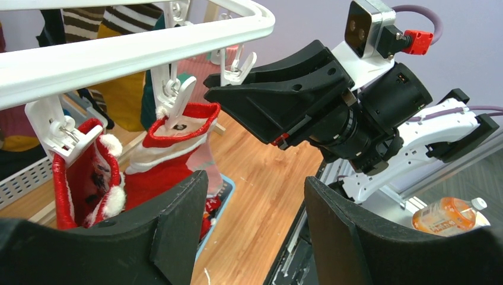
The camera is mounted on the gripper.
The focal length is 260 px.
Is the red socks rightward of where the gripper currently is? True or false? False
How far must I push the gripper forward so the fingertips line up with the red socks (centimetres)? Around 5.1 cm
